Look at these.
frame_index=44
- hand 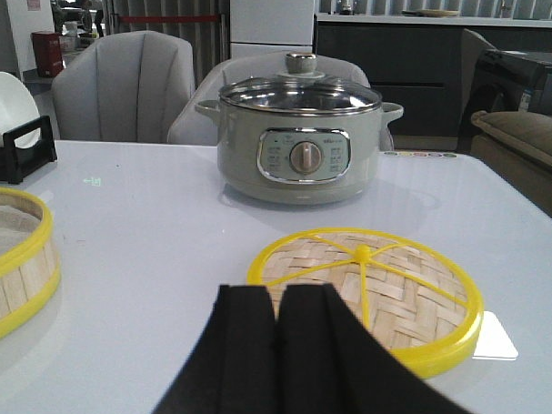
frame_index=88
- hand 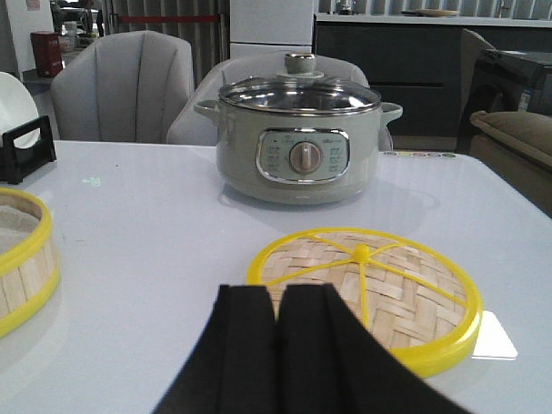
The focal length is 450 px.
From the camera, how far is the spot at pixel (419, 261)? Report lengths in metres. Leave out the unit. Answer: 0.46
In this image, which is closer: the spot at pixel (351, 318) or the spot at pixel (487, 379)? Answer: spot at pixel (351, 318)
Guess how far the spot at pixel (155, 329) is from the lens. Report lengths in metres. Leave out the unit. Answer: 0.39
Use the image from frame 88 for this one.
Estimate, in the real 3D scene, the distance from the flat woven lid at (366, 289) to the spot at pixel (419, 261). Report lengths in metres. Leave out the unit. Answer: 0.09
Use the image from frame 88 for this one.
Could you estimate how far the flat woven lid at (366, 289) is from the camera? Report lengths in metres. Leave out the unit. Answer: 0.39
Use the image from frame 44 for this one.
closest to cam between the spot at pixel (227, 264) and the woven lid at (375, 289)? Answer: woven lid at (375, 289)
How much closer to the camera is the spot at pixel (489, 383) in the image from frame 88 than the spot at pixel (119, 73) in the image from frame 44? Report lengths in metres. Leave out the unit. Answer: 1.11
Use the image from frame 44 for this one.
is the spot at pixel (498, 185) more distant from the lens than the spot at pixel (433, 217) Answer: Yes.
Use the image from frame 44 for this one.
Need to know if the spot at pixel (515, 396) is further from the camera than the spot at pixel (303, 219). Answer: No.
